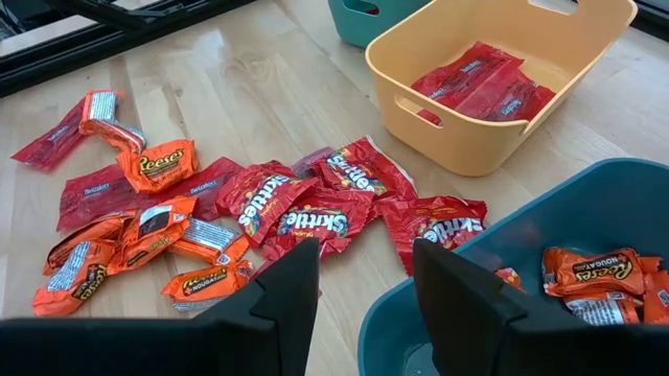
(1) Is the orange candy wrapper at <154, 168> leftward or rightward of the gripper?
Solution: left
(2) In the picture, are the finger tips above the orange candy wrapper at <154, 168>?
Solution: no
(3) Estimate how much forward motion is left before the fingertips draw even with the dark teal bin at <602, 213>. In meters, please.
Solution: 0.101
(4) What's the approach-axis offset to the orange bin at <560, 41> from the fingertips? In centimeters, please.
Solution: 26.6
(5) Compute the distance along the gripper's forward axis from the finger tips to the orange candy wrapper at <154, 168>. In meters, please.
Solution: 0.214
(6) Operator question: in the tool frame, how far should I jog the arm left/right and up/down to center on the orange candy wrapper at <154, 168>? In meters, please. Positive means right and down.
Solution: [-0.185, 0.039]
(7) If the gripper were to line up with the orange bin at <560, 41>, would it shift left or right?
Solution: right
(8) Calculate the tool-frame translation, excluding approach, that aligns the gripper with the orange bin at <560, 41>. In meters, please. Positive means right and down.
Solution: [0.209, -0.076]
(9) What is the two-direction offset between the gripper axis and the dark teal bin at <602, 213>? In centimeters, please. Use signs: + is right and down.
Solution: [16.0, 3.4]
